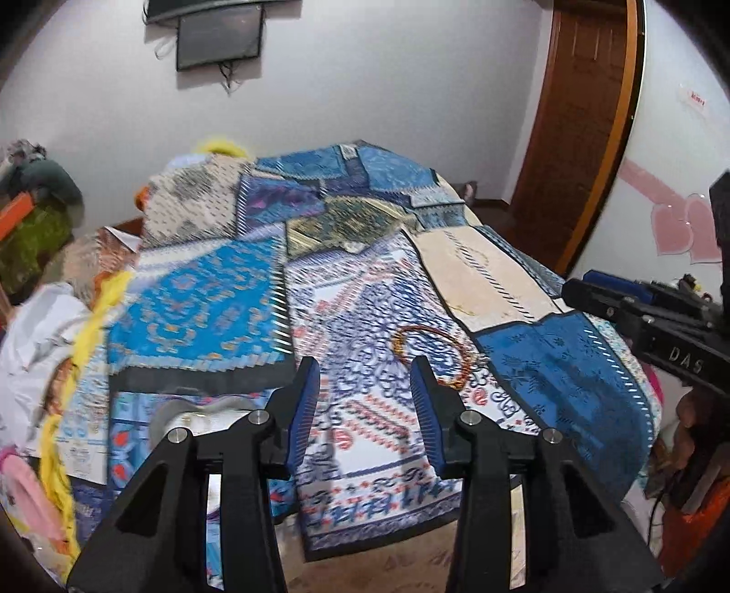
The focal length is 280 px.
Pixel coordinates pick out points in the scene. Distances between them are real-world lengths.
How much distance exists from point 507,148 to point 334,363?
221.7 cm

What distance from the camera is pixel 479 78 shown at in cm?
128.1

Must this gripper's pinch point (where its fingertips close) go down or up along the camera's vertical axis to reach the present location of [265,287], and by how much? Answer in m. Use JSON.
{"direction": "up", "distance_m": 0.043}

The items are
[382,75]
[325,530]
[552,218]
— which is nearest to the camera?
[325,530]

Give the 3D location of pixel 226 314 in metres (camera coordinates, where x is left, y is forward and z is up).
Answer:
(0.152, 0.278, -0.022)

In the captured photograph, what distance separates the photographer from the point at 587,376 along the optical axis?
214 mm

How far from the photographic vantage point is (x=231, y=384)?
0.745 feet

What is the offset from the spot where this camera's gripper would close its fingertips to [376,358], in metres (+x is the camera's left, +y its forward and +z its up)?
(-0.008, 0.084, -0.015)

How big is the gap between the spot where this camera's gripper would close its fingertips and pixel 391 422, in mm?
74

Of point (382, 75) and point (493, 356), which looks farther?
point (382, 75)

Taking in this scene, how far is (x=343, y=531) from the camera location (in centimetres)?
11.4

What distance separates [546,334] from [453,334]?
11.8 centimetres

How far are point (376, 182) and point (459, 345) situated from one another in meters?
0.57

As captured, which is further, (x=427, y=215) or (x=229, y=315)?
(x=427, y=215)

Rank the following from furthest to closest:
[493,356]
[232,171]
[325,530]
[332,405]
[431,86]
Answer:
[431,86] > [232,171] > [493,356] > [332,405] > [325,530]

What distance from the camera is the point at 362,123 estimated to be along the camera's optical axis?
133.0 centimetres

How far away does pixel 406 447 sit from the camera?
16.4cm

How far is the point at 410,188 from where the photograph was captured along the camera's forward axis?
0.68m

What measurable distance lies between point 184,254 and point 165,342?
287mm

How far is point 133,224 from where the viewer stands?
26.49 inches

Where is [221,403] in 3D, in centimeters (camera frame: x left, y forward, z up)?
(11.2, 18.6, -8.5)

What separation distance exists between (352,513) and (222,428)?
0.382 ft

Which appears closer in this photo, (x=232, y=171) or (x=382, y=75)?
(x=232, y=171)

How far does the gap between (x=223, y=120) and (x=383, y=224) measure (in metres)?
1.16

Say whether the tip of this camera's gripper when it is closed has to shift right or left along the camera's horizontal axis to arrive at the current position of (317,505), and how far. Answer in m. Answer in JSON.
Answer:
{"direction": "left", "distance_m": 0.028}

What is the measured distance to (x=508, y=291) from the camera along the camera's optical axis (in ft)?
1.08

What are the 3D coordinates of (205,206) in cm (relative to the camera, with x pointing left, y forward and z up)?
(32.9, 48.5, 17.8)
